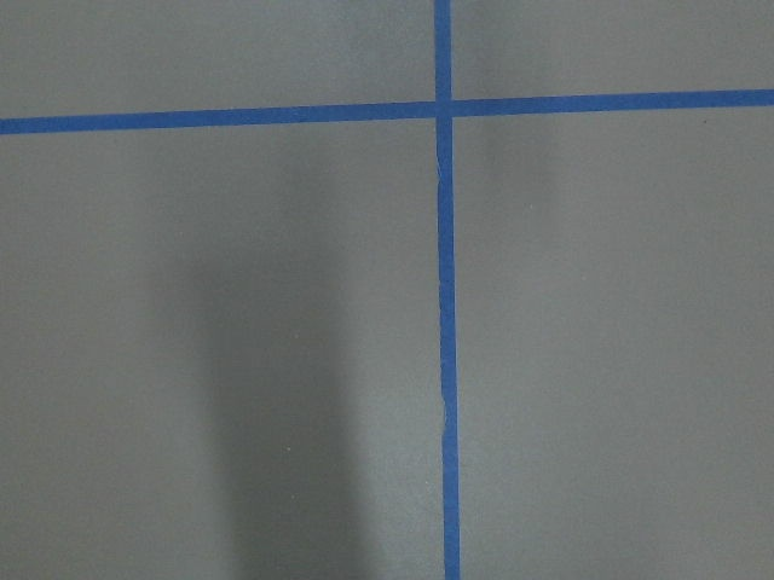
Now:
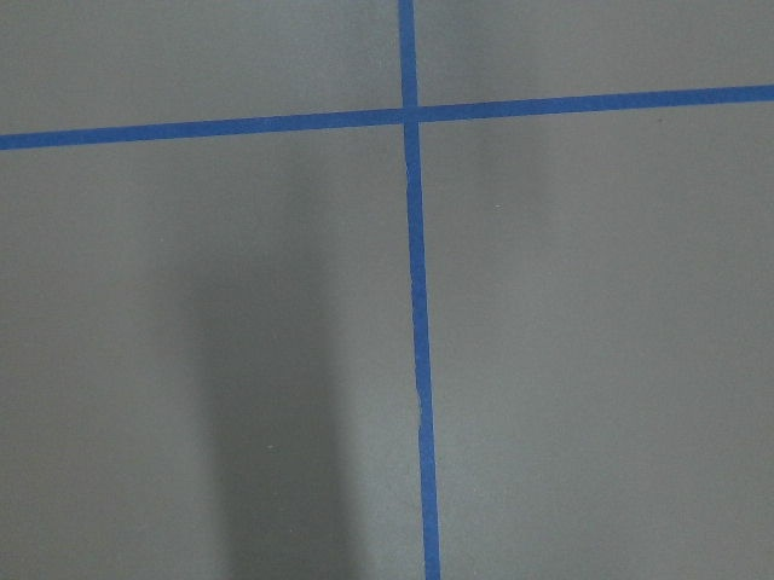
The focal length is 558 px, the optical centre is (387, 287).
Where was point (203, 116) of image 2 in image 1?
[227, 104]
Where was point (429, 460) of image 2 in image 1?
[453, 467]
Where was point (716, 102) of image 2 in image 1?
[763, 103]
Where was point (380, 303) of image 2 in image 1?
[406, 304]
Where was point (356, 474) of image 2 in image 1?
[376, 479]
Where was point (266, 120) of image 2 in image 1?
[292, 110]
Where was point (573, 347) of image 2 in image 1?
[605, 354]
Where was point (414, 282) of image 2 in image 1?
[442, 283]
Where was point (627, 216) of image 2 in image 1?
[665, 221]
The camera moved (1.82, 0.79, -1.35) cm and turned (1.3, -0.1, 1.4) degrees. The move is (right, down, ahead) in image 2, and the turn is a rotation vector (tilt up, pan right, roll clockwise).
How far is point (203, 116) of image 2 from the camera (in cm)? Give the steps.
Same point in image 1: (227, 104)
Lens distortion: small
Corrected for the turn = (227, 104) rotated by (-1.3, 0.1, -1.4) degrees = (225, 122)
Shift in x = 225 - 203 = 22 px
Pixels from centre = 225 - 387 = -162 px
Depth = (focal length * move right - pixels from centre * move ahead) / shift = (558 * 1.82 - (-162) * (-1.35)) / 22 = (1015.56 - 218.7) / 22 = 796.86 / 22 = 36.2 cm
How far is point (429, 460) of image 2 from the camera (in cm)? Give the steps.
Same point in image 1: (453, 467)
Lens distortion: small
Corrected for the turn = (453, 467) rotated by (-1.3, 0.1, -1.4) degrees = (459, 479)
Shift in x = 459 - 429 = 30 px
Pixels from centre = 459 - 387 = 72 px
Depth = (focal length * move right - pixels from centre * move ahead) / shift = (558 * 1.82 - 72 * (-1.35)) / 30 = (1015.56 - (-97.2)) / 30 = 1112.76 / 30 = 37.1 cm
